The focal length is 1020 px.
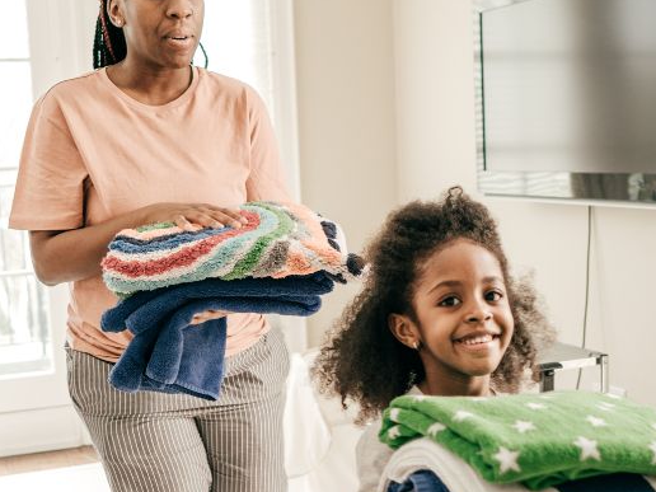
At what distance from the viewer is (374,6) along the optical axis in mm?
4444

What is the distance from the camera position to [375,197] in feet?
14.7

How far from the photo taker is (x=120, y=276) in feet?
4.36

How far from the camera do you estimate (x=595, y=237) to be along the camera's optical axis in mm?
3188

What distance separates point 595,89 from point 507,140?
521 millimetres

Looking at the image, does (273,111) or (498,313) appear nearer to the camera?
(498,313)

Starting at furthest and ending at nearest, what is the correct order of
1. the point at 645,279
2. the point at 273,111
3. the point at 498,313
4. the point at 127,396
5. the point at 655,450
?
the point at 273,111, the point at 645,279, the point at 127,396, the point at 498,313, the point at 655,450

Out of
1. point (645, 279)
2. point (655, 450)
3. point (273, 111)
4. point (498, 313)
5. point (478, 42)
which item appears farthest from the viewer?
point (273, 111)

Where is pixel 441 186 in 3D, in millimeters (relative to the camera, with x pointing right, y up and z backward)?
(458, 238, -4144)

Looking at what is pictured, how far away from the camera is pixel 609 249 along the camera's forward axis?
3131mm

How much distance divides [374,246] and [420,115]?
3031 mm

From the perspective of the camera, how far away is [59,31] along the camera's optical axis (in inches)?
156

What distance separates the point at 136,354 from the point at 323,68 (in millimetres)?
3153

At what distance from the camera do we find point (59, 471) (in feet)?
12.1

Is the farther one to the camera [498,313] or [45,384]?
[45,384]

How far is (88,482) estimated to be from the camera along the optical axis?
354 centimetres

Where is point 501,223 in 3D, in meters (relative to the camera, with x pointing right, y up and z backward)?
(0.62, 0.08, -3.68)

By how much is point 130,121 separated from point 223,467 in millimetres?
591

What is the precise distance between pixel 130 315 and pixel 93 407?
1.11 ft

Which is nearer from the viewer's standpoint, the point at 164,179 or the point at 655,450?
the point at 655,450

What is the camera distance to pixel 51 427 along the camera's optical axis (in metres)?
4.04

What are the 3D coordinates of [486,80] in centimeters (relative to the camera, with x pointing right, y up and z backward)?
(54, 56, -352)

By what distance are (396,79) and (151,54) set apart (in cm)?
295
